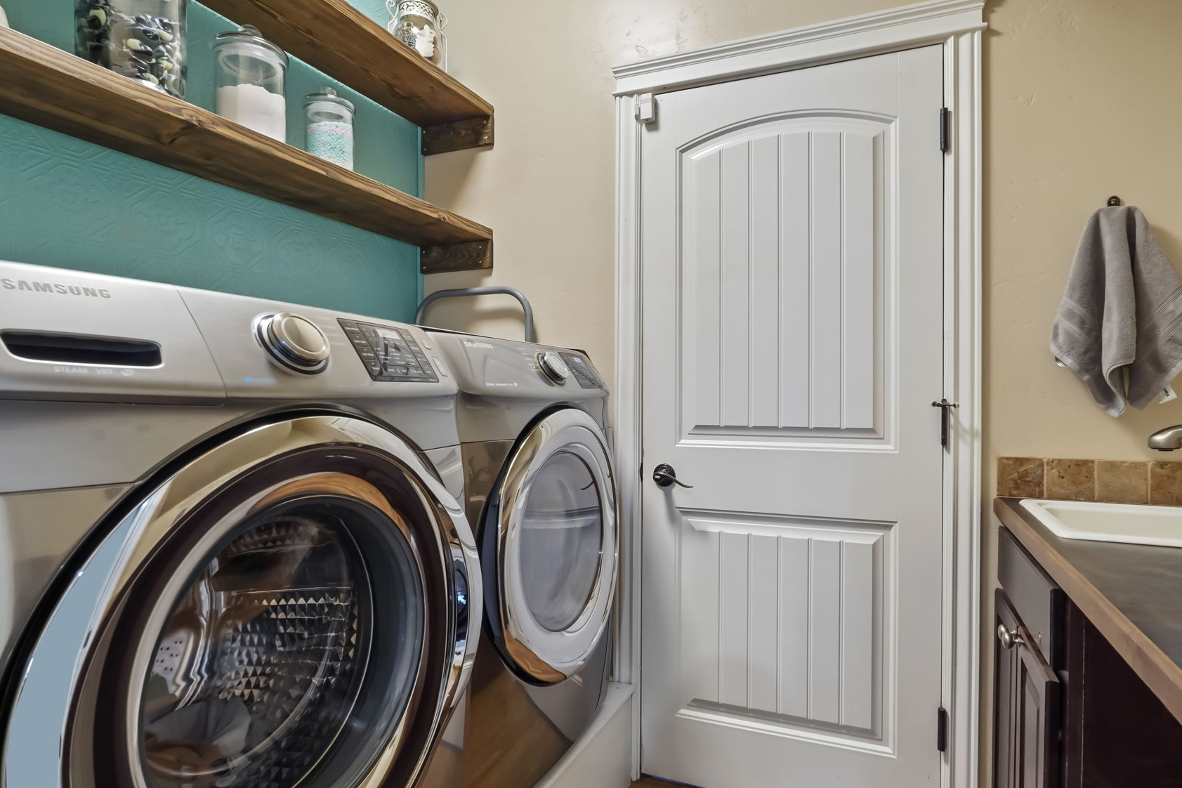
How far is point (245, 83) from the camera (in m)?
1.426
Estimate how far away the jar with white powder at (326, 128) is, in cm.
163.0
